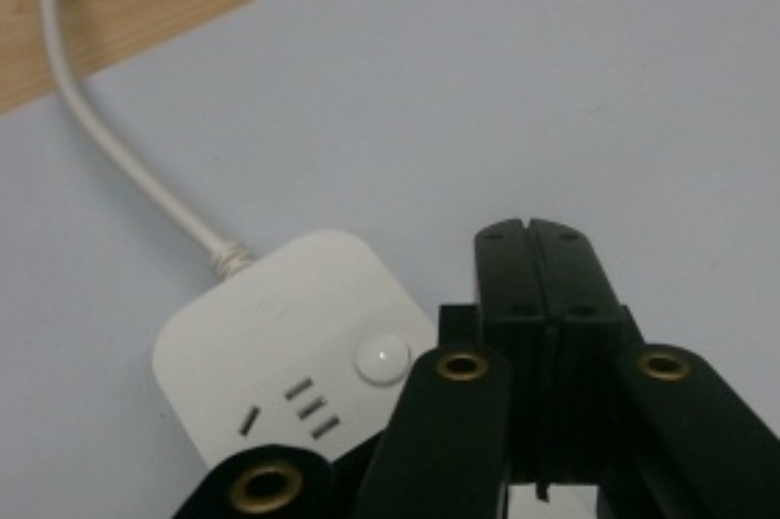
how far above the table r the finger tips 8.3 centimeters
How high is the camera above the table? 18.4 centimeters
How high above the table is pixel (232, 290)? 3.3 centimeters
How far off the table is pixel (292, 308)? 3.2 centimeters
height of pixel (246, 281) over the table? 3.3 centimeters
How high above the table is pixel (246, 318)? 3.2 centimeters
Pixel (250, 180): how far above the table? 0.0 centimeters
